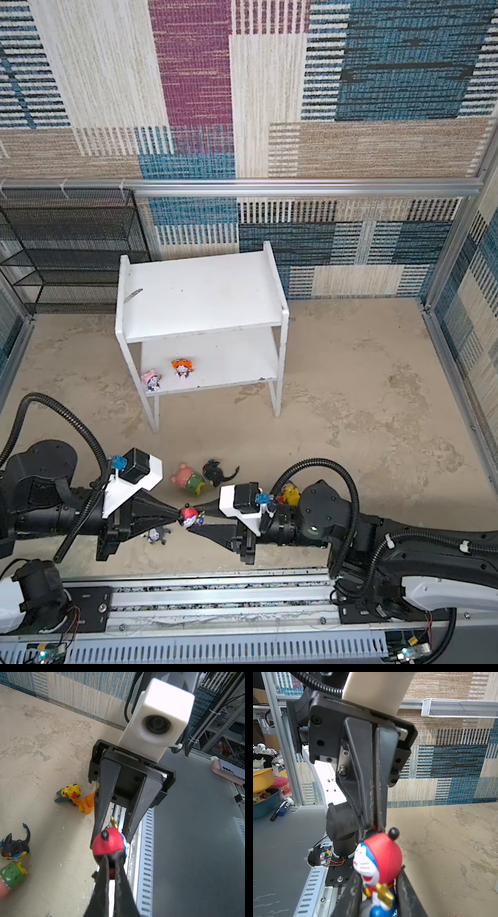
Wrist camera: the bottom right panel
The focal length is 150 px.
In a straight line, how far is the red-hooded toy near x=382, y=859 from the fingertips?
Distance is 2.5 cm.

